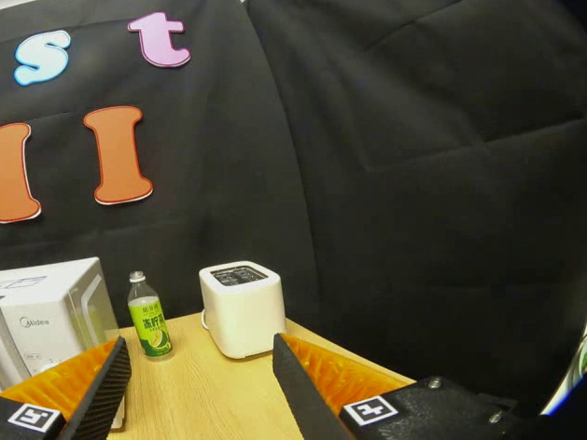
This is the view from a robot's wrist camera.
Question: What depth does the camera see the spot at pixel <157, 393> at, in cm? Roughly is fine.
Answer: 36 centimetres.

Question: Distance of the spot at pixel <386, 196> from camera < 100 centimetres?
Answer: Yes.

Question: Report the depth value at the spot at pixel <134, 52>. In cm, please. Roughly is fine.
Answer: 72 centimetres.

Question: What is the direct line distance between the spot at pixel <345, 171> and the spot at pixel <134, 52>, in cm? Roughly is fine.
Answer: 81 centimetres.

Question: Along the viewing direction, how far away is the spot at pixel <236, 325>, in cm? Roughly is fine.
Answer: 47 centimetres.

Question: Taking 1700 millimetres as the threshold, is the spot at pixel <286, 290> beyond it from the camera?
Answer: No.

